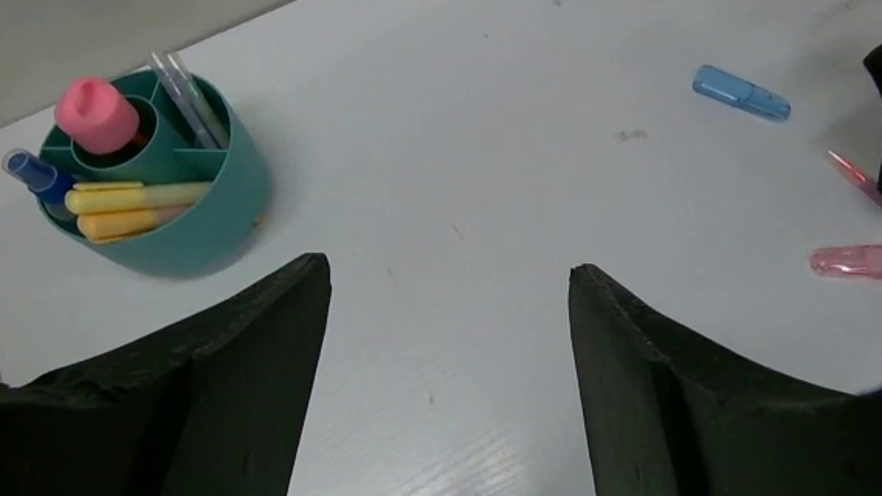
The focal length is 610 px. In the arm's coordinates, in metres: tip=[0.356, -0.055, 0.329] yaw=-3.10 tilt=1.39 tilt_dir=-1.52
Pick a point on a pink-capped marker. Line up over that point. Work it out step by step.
Pink-capped marker: pixel (98, 115)
Where the gripper would land: (491, 447)
Error right in the picture ≈ -0.246 m
Error up in the picture ≈ 0.180 m
Picture right, in the arm's axes = (cos(yaw), sin(yaw)) = (cos(-3.10), sin(-3.10)) = (-0.999, -0.042)
Picture up, in the arm's axes = (-sin(yaw), cos(yaw)) = (0.042, -0.999)
Move = error right × picture right + error up × picture up = -0.246 × (-0.999, -0.042) + 0.180 × (0.042, -0.999) = (0.253, -0.169) m
Goal = tip + move = (0.356, -0.055) + (0.253, -0.169) = (0.609, -0.224) m
Distance to move = √(0.253² + (-0.169)²) = 0.304 m
Already lined up (within 0.02 m)? 0.304 ≥ 0.02, so no
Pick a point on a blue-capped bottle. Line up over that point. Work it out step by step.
Blue-capped bottle: pixel (33, 172)
Where the gripper would land: (491, 447)
Error right in the picture ≈ -0.280 m
Error up in the picture ≈ 0.142 m
Picture right, in the arm's axes = (cos(yaw), sin(yaw)) = (cos(-3.10), sin(-3.10)) = (-0.999, -0.042)
Picture up, in the arm's axes = (-sin(yaw), cos(yaw)) = (0.042, -0.999)
Move = error right × picture right + error up × picture up = -0.280 × (-0.999, -0.042) + 0.142 × (0.042, -0.999) = (0.286, -0.130) m
Goal = tip + move = (0.356, -0.055) + (0.286, -0.130) = (0.642, -0.185) m
Distance to move = √(0.286² + (-0.130)²) = 0.314 m
Already lined up (within 0.02 m)? 0.314 ≥ 0.02, so no
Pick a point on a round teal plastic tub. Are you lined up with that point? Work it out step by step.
Round teal plastic tub: pixel (206, 216)
Where the gripper would land: (491, 447)
Error right in the picture ≈ -0.200 m
Error up in the picture ≈ 0.145 m
Picture right, in the arm's axes = (cos(yaw), sin(yaw)) = (cos(-3.10), sin(-3.10)) = (-0.999, -0.042)
Picture up, in the arm's axes = (-sin(yaw), cos(yaw)) = (0.042, -0.999)
Move = error right × picture right + error up × picture up = -0.200 × (-0.999, -0.042) + 0.145 × (0.042, -0.999) = (0.206, -0.136) m
Goal = tip + move = (0.356, -0.055) + (0.206, -0.136) = (0.562, -0.191) m
Distance to move = √(0.206² + (-0.136)²) = 0.247 m
Lined up (within 0.02 m)? 0.247 ≥ 0.02, so no
